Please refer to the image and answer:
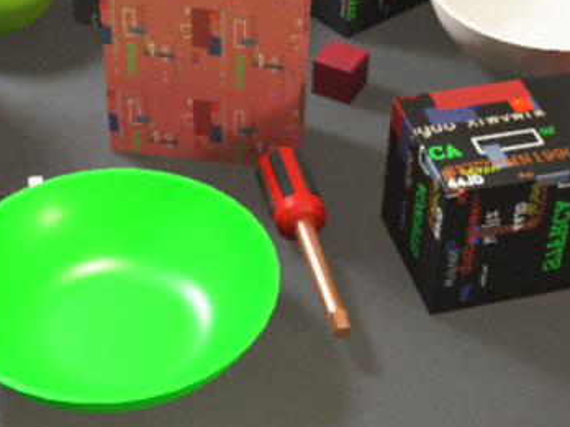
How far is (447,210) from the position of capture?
54.4 centimetres

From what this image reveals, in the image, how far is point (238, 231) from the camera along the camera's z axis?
581 millimetres

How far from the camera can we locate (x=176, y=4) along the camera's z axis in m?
0.606

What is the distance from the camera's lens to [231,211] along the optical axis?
58.3 centimetres

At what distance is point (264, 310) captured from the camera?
1.752ft

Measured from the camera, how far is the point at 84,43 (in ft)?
2.438

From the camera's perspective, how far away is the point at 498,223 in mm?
558

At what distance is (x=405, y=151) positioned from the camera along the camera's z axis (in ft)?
1.909
